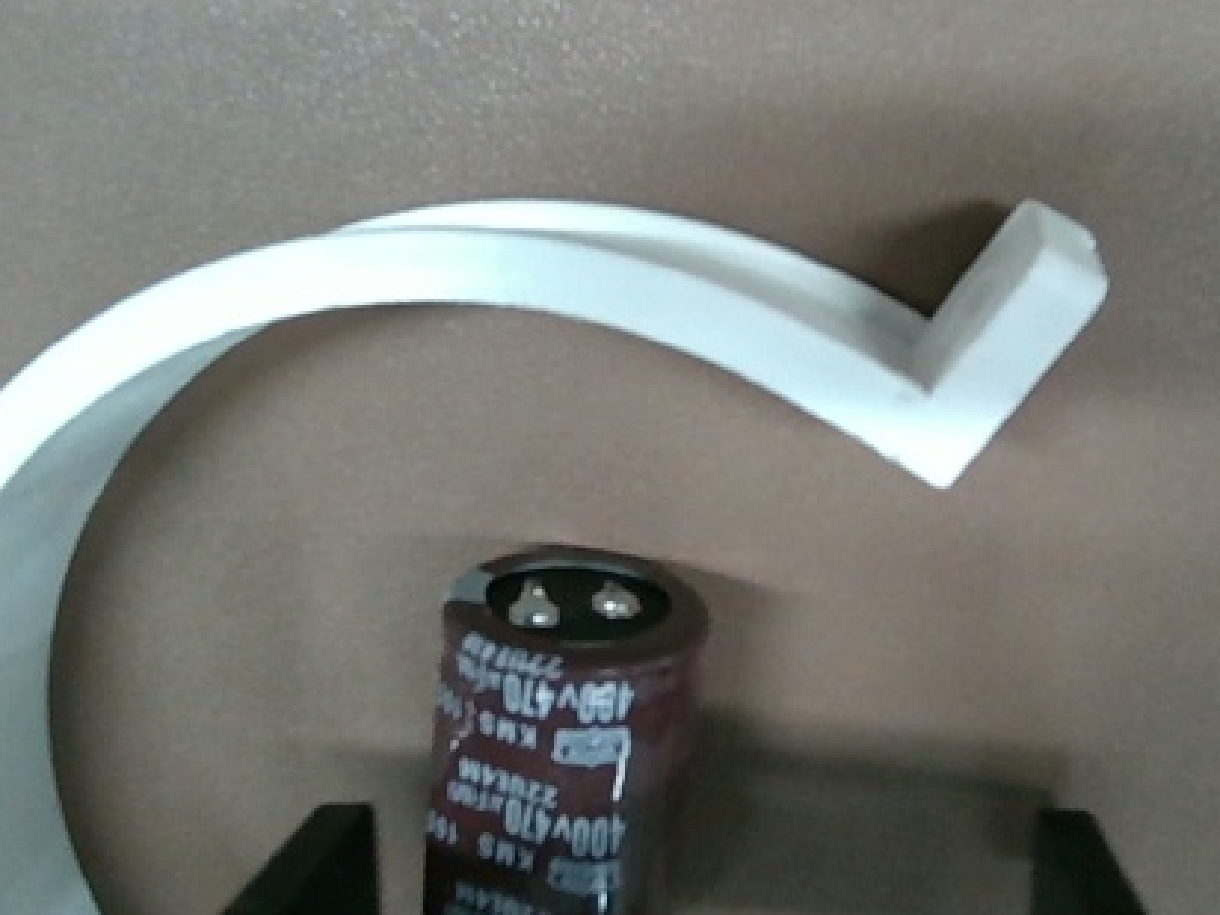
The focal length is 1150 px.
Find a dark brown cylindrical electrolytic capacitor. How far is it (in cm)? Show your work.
Location: (572, 644)
Edges: (430, 814), (671, 845)
Size in pixels = √((671 − 430)² + (845 − 814)²) = 243 px
Physical size ≈ 2.7 cm
Depth = focal length × physical size ÷ size in pixels = 1150 × 2.7 ÷ 243 = 12.8 cm
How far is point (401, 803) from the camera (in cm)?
15.7
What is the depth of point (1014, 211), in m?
0.12
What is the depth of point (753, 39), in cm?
12.5
